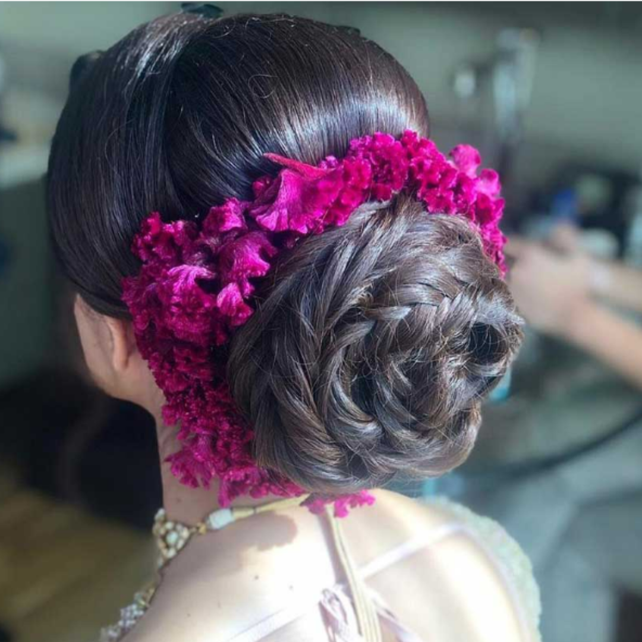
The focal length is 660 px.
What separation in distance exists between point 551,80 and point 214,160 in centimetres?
60

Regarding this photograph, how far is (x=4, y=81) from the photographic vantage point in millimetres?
871

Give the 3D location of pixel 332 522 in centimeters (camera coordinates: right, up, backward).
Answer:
(1, -20, -64)

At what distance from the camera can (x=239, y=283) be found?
1.43 ft

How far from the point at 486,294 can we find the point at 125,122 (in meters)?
0.31

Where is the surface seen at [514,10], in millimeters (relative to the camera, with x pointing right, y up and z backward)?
(254, 408, -872)

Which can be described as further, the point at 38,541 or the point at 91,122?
the point at 38,541

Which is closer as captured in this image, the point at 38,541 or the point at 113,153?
the point at 113,153

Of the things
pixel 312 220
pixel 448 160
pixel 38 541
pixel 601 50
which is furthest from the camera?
pixel 38 541

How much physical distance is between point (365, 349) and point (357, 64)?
0.75ft

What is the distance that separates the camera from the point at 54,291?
0.93 m

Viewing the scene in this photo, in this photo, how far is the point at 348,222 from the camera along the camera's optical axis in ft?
1.43

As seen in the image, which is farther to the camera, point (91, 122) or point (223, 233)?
point (91, 122)

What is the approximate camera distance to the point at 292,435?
1.46ft

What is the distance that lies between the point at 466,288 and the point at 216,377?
0.62ft

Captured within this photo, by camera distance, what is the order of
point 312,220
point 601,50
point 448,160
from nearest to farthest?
point 312,220 < point 448,160 < point 601,50

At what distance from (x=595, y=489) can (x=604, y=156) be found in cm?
44

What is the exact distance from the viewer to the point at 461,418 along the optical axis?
484 millimetres

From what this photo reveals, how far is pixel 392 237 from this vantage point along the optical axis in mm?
433

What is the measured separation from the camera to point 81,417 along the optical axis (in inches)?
42.5

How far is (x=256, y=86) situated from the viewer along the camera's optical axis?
486 millimetres

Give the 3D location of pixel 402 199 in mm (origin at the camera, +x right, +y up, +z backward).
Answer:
(55, 83, -453)

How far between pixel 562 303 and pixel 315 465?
1.74 feet
